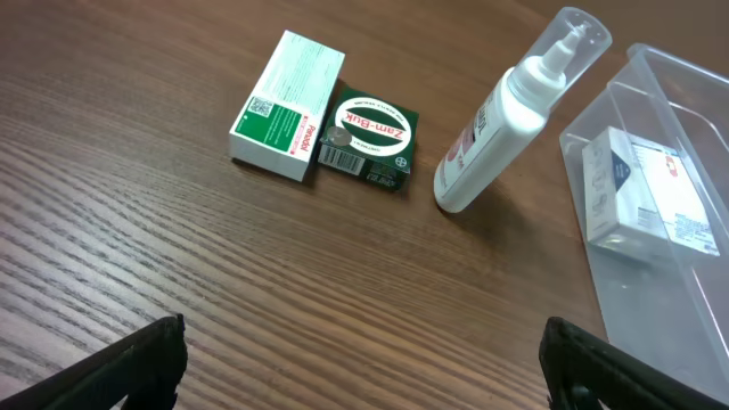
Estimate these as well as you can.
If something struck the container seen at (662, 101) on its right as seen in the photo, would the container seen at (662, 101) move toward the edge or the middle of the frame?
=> the middle
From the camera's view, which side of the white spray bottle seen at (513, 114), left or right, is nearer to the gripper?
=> left
